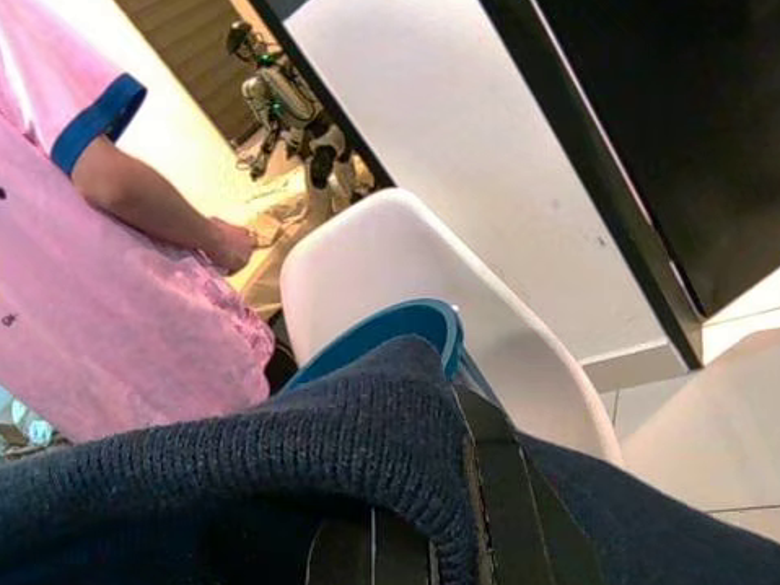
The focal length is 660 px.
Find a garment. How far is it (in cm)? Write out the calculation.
Location: (116, 329)
Edges: (63, 23), (63, 431)
Span in the image = 431 − 23 = 408 px
Actual span ≈ 51.2 cm
Depth = focal length × actual span / span in the image = 660 × 51.2 / 408 = 82.8 cm
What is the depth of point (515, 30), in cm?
104.7
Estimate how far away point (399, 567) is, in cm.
6.6
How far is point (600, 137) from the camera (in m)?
1.137
